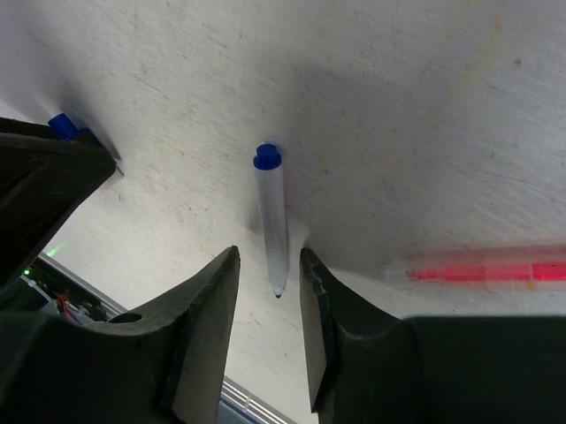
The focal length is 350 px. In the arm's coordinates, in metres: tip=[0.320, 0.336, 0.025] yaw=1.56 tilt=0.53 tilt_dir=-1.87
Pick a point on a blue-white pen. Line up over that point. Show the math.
Blue-white pen: at (271, 222)
Spot straight below the gripper: (272, 251)
Offset right in the picture ≈ 0.001 m
Offset up in the picture ≈ 0.019 m
Picture right, in the arm's axes = (cos(yaw), sin(yaw)) = (cos(1.56), sin(1.56)) = (0.011, 1.000)
Picture up, in the arm's axes = (-sin(yaw), cos(yaw)) = (-1.000, 0.011)
Move = offset right × picture right + offset up × picture up = 0.001 × (0.011, 1.000) + 0.019 × (-1.000, 0.011) = (-0.019, 0.001) m
New position = tip + move = (0.320, 0.336) + (-0.019, 0.001) = (0.301, 0.337) m
Distance to move = √((-0.019)² + 0.001²) = 0.019 m
Lined up before the move (within 0.02 m)? 0.019 < 0.02, so yes
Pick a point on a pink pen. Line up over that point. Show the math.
Pink pen: at (478, 269)
Spot straight below the gripper: (272, 251)
Offset right in the picture ≈ 0.073 m
Offset up in the picture ≈ 0.031 m (measured in the arm's xy plane; from this camera angle, the point appears below the landing spot)
Picture right, in the arm's axes = (cos(yaw), sin(yaw)) = (cos(1.56), sin(1.56)) = (0.011, 1.000)
Picture up, in the arm's axes = (-sin(yaw), cos(yaw)) = (-1.000, 0.011)
Move = offset right × picture right + offset up × picture up = 0.073 × (0.011, 1.000) + 0.031 × (-1.000, 0.011) = (-0.030, 0.073) m
New position = tip + move = (0.320, 0.336) + (-0.030, 0.073) = (0.290, 0.409) m
Distance to move = √((-0.030)² + 0.073²) = 0.079 m
Lined up before the move (within 0.02 m)? 0.079 ≥ 0.02, so no
